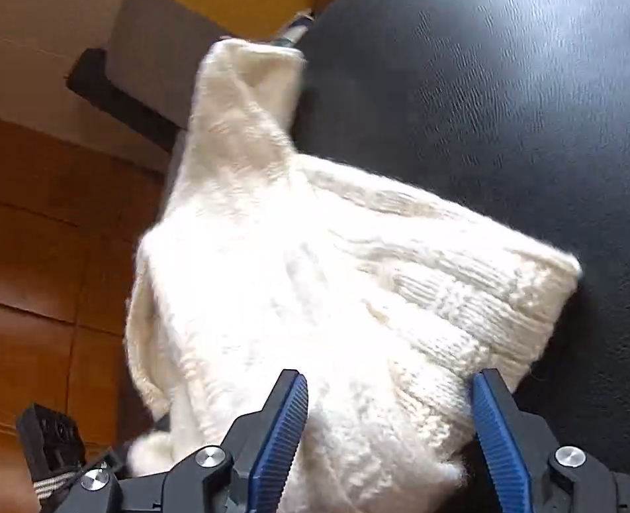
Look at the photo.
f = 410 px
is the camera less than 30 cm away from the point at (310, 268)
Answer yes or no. Yes
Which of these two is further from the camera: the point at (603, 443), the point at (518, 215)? The point at (518, 215)
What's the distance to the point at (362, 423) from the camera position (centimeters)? 11.3 cm
